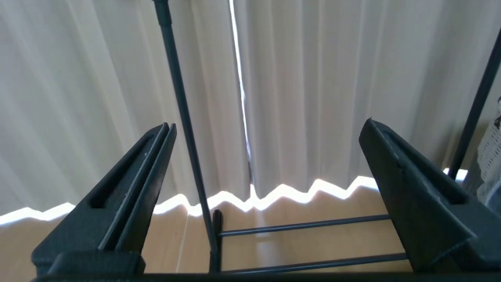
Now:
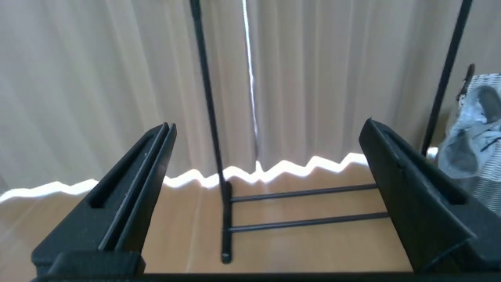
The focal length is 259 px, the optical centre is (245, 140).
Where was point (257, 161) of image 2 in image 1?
[252, 185]
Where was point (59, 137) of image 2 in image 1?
[24, 159]
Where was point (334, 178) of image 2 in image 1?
[340, 206]
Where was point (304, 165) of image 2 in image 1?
[306, 190]
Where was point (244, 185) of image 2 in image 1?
[237, 214]
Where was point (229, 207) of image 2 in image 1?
[218, 242]
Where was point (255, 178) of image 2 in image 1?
[249, 206]
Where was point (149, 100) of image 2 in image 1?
[124, 118]
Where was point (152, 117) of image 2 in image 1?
[128, 136]
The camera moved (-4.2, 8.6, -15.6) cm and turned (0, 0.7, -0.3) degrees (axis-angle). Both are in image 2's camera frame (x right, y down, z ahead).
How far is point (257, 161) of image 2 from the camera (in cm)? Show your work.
Match in image 1: (252, 185)
Lens distortion: small
With the camera's turn undone = (252, 185) rotated by (0, -0.7, 0.3) degrees = (249, 185)
Parallax in y = 185 - 161 = 24 px
Pixels from centre = 185 - 140 = 45 px
Depth = (focal length × move down - pixels from centre × move ahead) / parallax = (259 × 8.6 - 45 × (-15.6)) / 24 = (2227.4 - (-702)) / 24 = 2929.4 / 24 = 122.1 cm
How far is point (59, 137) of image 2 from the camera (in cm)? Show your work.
Match in image 1: (24, 159)
Lens distortion: small
With the camera's turn undone = (24, 159) rotated by (0, -0.7, 0.3) degrees = (18, 158)
Parallax in x = 18 - 59 = -41 px
Pixels from centre = 18 - 245 = -227 px
Depth = (focal length × move right - pixels from centre × move ahead) / parallax = (259 × (-4.2) - (-227) × (-15.6)) / (-41) = (-1087.8 - 3541.2) / (-41) = -4629 / (-41) = 112.9 cm
